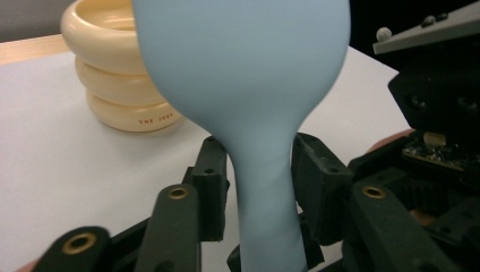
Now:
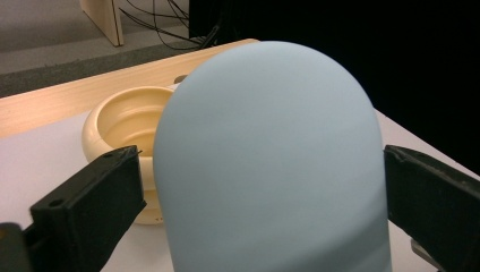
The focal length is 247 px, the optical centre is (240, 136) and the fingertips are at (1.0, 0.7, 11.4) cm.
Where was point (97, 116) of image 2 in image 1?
[76, 4]
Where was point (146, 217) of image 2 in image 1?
[129, 118]
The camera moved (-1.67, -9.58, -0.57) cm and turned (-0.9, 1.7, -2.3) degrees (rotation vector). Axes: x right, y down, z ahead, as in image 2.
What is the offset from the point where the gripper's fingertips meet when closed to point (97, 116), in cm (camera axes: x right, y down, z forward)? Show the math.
In image 1: (76, 4)
Lens distortion: small
Corrected for the turn = (76, 4) rotated by (0.9, -1.7, 2.3) degrees = (69, -11)
Parallax in y = -11 - 116 = -127 px
Pixels from centre = -11 - 136 = -147 px
Depth = (focal length * move down - pixels from centre * move ahead) / parallax = (247 * (-9.58) - (-147) * (-0.57)) / (-127) = (-2366.26 - 83.79) / (-127) = -2450.05 / (-127) = 19.3 cm
Right of the camera = (x - centre x) * depth / focal length = (97 - 240) * 19.3 / 247 = -11.2 cm
Down from the camera = (y - centre y) * depth / focal length = (116 - 136) * 19.3 / 247 = -1.6 cm
Offset = (right, down, depth) - fingertips = (-11.2, -1.6, 19.3) - (1.0, 0.7, 11.4) = (-12.2, -2.3, 7.9) cm
Would closing now pinch that exact spot? no
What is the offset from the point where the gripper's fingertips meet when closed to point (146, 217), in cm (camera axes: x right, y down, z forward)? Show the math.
In image 1: (129, 118)
Lens distortion: small
Corrected for the turn = (129, 118) rotated by (0.9, -1.7, 2.3) degrees = (121, 109)
Parallax in y = 109 - 217 = -108 px
Pixels from centre = 109 - 136 = -27 px
Depth = (focal length * move down - pixels from centre * move ahead) / parallax = (247 * (-9.58) - (-27) * (-0.57)) / (-108) = (-2366.26 - 15.39) / (-108) = -2381.65 / (-108) = 22.1 cm
Right of the camera = (x - centre x) * depth / focal length = (146 - 240) * 22.1 / 247 = -8.4 cm
Down from the camera = (y - centre y) * depth / focal length = (217 - 136) * 22.1 / 247 = 7.2 cm
Offset = (right, down, depth) - fingertips = (-8.4, 7.2, 22.1) - (1.0, 0.7, 11.4) = (-9.4, 6.5, 10.7) cm
Would closing now pinch that exact spot? no
